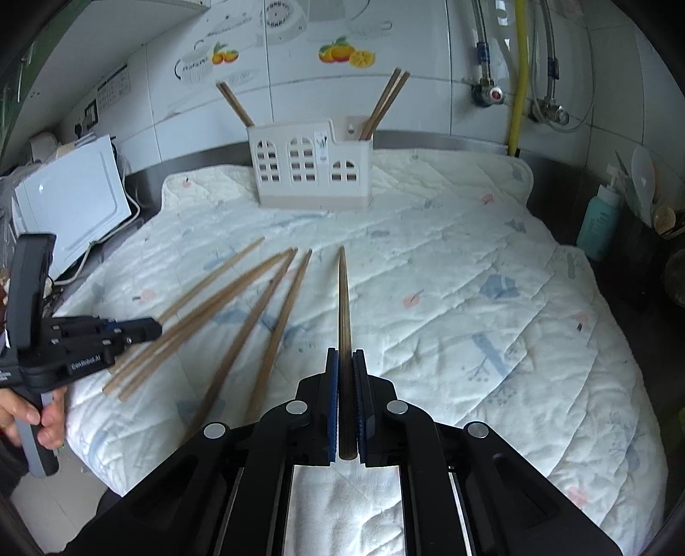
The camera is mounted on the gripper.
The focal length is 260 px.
Question: Less than 17cm from the camera: is that where the spot at pixel (438, 171) is? Write 1 for yes and 0 for no.
Answer: 0

Question: How far is the spot at pixel (433, 373) from the spot at pixel (346, 277)?
Answer: approximately 11.2cm

Question: How far from the camera would you say the spot at pixel (346, 277) is?
Answer: approximately 23.4cm

Question: Report the depth value at the spot at pixel (226, 292).
Answer: approximately 24.3cm

Question: Between the spot at pixel (422, 220) and the spot at pixel (183, 423), what's closest to the camera?
Answer: the spot at pixel (183, 423)

Question: Less than 8cm from the camera: is that where the spot at pixel (433, 373) is? Write 1 for yes and 0 for no.
Answer: 0

Question: How far apart are the spot at pixel (522, 205) and the spot at pixel (226, 292) in real space, point to point?
Answer: approximately 51.0cm

